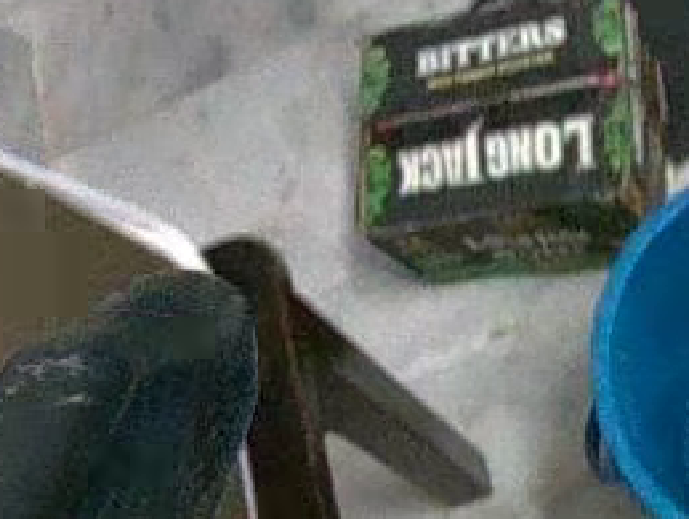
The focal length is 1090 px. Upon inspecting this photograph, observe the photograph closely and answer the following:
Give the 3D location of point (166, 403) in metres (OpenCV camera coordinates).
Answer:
(-0.013, 0.011, 0.083)

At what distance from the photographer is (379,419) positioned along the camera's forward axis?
66.8 centimetres

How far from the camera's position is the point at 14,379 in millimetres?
77

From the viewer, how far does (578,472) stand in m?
0.834

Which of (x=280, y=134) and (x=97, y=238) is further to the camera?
(x=280, y=134)

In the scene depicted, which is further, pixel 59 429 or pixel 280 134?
pixel 280 134

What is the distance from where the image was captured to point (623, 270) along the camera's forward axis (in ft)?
2.130

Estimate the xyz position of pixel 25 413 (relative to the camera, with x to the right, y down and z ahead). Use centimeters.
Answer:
(-2.0, 1.0, 7.3)

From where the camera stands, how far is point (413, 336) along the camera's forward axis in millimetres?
925

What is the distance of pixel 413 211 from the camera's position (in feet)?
2.735

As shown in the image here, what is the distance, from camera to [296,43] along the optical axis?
3.575 feet

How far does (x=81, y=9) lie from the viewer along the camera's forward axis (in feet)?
3.981

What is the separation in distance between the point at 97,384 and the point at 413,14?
3.318ft

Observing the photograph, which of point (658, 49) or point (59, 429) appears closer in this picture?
point (59, 429)

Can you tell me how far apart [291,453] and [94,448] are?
0.404 meters

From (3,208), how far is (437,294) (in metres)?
0.624

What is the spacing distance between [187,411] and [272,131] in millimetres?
980

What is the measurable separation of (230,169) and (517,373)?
0.353 m

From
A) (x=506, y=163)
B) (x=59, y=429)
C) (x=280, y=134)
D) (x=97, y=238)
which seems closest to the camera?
(x=59, y=429)

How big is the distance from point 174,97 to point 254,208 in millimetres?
166

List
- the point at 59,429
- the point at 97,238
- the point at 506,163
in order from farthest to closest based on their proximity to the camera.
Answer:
the point at 506,163
the point at 97,238
the point at 59,429

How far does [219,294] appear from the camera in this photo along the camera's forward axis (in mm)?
101

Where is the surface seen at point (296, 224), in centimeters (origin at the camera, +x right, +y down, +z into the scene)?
(-4.1, -3.1, 100.7)
